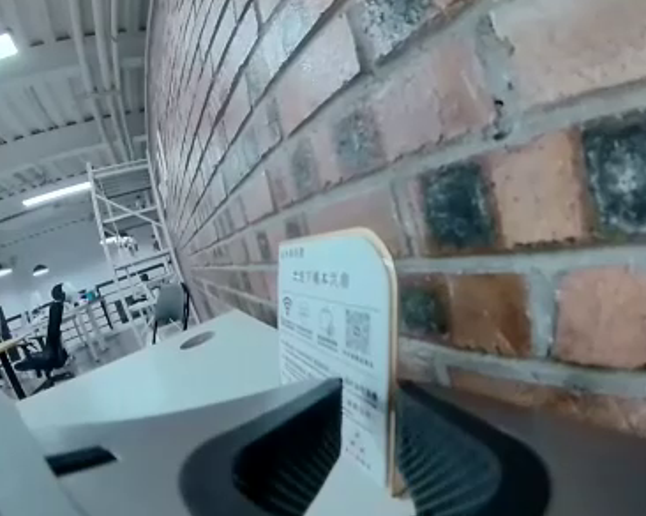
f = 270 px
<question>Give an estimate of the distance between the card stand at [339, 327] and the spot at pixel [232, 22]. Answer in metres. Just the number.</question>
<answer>0.386</answer>
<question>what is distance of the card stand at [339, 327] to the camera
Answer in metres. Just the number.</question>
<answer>0.132</answer>
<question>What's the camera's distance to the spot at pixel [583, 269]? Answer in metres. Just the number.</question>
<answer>0.080</answer>
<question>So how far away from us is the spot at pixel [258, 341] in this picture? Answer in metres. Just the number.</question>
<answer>0.351</answer>
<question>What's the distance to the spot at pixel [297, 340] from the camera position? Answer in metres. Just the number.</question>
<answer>0.166</answer>
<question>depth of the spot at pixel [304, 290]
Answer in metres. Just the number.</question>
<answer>0.157</answer>
